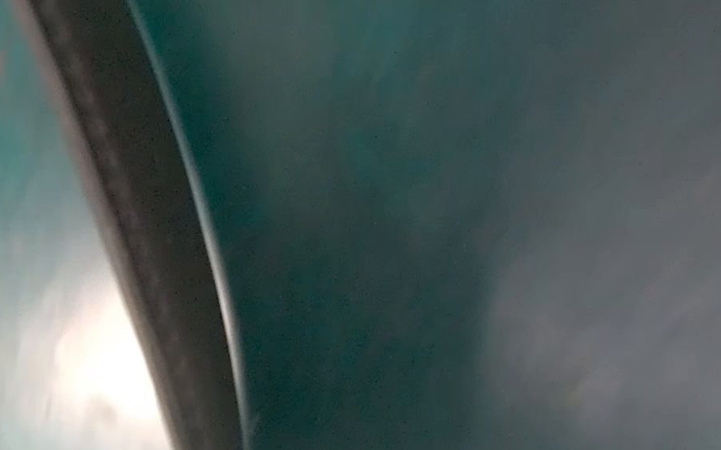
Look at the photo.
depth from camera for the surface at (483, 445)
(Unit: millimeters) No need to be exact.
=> approx. 107 millimetres
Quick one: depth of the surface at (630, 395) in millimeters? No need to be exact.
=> approx. 104 millimetres
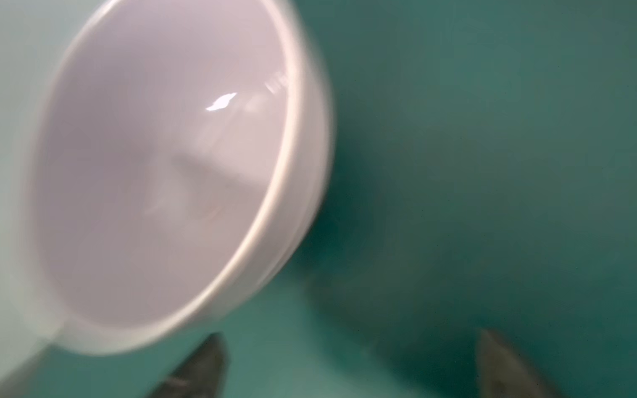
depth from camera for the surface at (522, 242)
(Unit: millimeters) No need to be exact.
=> approx. 90 millimetres
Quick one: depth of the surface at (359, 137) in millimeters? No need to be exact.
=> approx. 122 millimetres
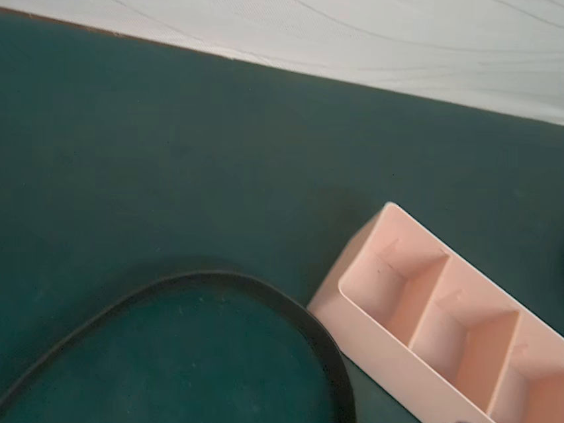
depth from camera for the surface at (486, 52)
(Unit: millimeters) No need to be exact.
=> approx. 637 millimetres
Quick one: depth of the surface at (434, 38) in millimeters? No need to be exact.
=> approx. 608 millimetres
